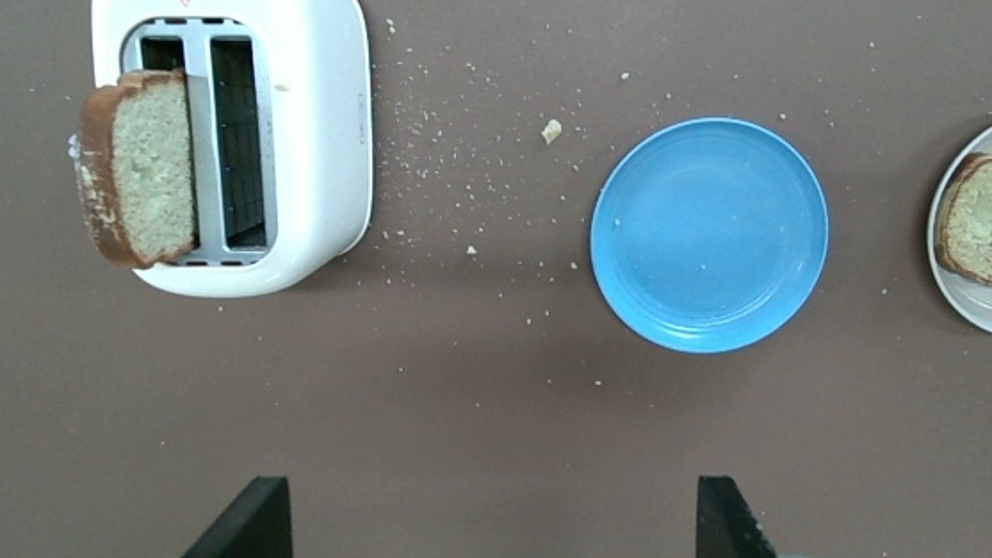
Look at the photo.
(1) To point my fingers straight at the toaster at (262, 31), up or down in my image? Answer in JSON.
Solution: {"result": "up"}
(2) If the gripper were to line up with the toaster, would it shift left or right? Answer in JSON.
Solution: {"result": "left"}
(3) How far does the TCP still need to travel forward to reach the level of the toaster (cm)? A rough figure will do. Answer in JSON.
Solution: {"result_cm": 26}
